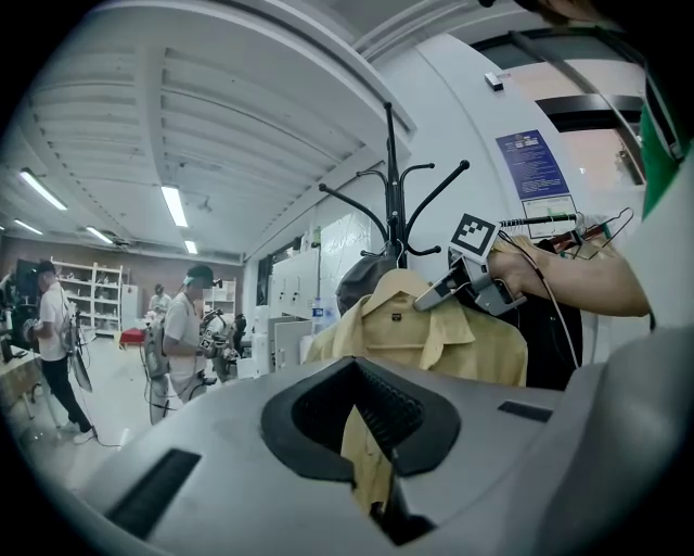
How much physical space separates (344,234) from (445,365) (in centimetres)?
76.5

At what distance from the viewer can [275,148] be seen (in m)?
1.27

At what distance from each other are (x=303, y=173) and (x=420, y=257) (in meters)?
1.62

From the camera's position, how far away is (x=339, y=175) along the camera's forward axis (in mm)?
1577

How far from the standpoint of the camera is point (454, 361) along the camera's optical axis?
0.24 metres

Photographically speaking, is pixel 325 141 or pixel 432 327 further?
pixel 325 141

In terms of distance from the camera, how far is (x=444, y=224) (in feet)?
2.92

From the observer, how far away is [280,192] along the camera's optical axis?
2019mm

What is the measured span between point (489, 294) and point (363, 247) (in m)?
0.59

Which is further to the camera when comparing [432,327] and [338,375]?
[432,327]

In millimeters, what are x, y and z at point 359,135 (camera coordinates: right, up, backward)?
(74, 1013, -947)

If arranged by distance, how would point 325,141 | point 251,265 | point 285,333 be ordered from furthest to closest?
point 251,265 → point 325,141 → point 285,333

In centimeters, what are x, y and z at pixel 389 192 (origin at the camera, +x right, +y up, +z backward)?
(11.2, 23.3, -41.3)

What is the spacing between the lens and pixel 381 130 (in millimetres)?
896

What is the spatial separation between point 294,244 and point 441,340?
3.03m

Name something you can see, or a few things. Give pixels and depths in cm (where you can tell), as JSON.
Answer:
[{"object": "rack pole", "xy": [390, 184], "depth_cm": 40.8}, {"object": "shirt", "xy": [363, 455]}]

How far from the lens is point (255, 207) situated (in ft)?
7.62

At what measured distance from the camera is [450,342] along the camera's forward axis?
0.24 metres
